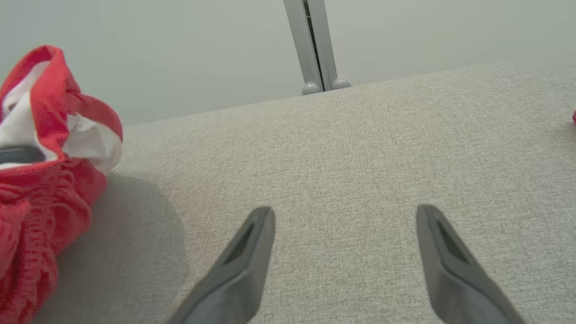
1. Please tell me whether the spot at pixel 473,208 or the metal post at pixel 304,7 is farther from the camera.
The metal post at pixel 304,7, by depth.
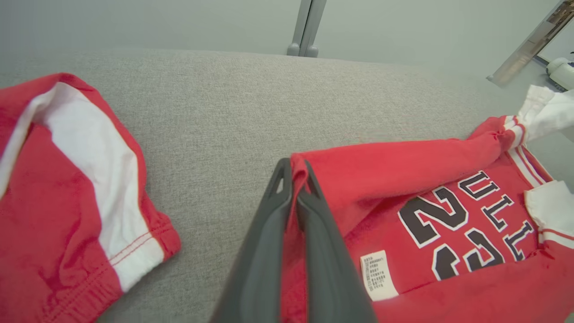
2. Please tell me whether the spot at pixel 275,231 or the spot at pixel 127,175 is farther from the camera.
The spot at pixel 127,175, by depth.
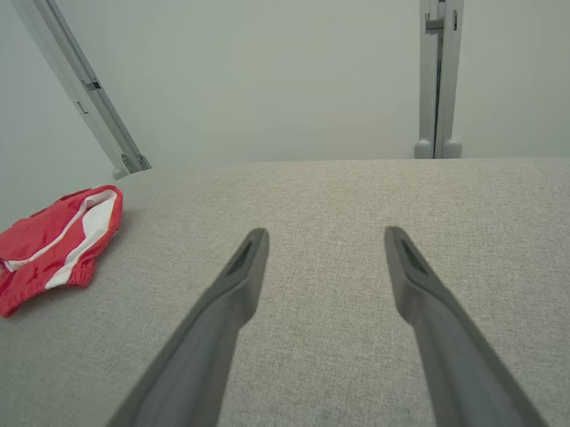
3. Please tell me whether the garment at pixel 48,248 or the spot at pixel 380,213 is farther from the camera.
The garment at pixel 48,248, by depth.
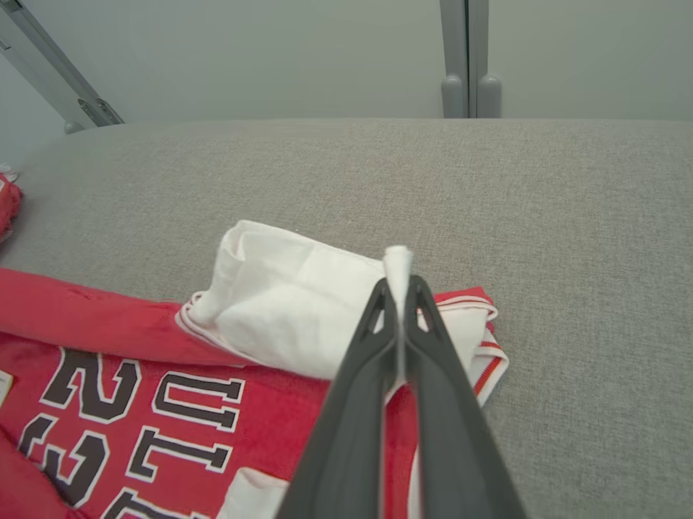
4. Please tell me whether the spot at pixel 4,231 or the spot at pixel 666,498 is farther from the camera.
The spot at pixel 4,231, by depth.
